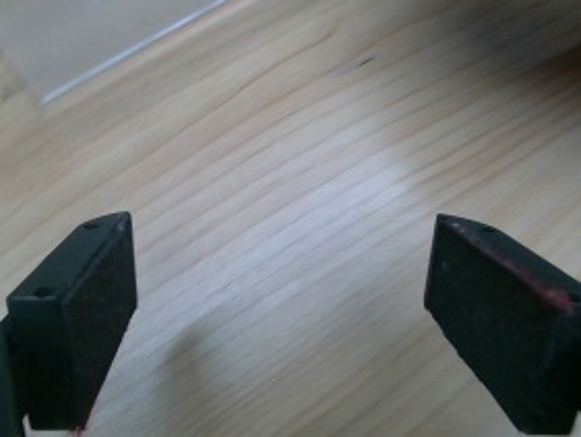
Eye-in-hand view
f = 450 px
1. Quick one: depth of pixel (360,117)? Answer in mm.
Looks like 153 millimetres.
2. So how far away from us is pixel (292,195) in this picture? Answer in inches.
Depth: 5 inches.
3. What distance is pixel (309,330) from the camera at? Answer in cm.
I'd say 12 centimetres.
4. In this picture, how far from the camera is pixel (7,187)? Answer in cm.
It's about 14 centimetres away.
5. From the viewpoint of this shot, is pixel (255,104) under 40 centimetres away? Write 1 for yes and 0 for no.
1
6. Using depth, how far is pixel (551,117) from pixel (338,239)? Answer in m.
Estimated: 0.08 metres.
